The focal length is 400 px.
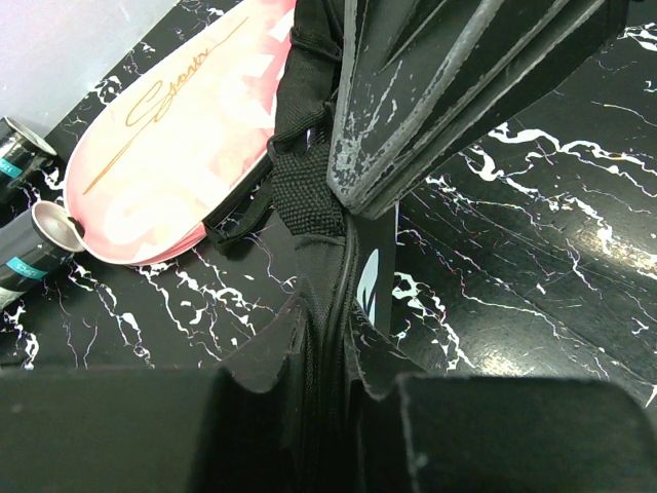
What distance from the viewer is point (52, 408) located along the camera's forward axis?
0.03 m

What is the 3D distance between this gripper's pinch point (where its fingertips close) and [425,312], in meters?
0.19

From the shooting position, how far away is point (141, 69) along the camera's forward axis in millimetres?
547

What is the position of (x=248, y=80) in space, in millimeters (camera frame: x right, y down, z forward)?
(-87, -183, 430)

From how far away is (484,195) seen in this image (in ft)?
1.10

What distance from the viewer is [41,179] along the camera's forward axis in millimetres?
523

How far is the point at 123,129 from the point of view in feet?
1.51

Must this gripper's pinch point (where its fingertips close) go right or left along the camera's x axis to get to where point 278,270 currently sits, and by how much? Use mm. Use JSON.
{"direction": "left", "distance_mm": 45}

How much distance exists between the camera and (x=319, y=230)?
130 mm

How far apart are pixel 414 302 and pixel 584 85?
242 millimetres

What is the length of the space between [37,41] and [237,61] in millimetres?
269

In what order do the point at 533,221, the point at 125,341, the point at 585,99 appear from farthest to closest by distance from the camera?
the point at 125,341 → the point at 585,99 → the point at 533,221

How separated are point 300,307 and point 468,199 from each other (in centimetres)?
25.6

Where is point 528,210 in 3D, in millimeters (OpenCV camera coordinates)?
(160, -32, 321)

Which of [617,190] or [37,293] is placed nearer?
[617,190]

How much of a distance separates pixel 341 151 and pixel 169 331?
1.066 feet

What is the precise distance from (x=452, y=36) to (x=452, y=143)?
2.7 cm

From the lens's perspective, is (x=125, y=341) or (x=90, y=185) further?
(x=90, y=185)

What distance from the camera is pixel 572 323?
0.28 metres

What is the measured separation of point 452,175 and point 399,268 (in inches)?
3.81

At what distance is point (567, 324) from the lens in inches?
11.17

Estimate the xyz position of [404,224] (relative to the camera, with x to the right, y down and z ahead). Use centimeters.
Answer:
(6.5, -2.2, 34.8)

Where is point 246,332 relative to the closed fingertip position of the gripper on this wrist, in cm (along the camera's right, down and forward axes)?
(-7.2, 5.3, 20.6)

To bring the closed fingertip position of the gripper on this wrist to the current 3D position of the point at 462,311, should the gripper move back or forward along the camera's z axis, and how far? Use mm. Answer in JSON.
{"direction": "forward", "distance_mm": 159}

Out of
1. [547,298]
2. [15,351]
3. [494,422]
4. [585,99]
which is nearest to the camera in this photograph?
[494,422]

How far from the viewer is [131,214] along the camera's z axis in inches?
16.12

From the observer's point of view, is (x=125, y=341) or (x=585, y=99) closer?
(x=585, y=99)
